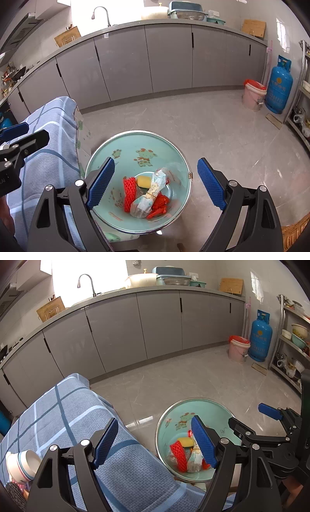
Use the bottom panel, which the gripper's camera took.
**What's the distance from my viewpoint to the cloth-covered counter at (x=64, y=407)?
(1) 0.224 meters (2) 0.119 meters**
(1)

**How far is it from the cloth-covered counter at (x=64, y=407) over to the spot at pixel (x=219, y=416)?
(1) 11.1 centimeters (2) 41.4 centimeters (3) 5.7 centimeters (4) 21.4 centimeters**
(2)

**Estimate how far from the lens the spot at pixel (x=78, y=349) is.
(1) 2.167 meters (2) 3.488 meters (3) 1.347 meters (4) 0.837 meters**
(4)

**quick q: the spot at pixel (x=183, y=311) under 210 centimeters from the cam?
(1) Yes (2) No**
(1)

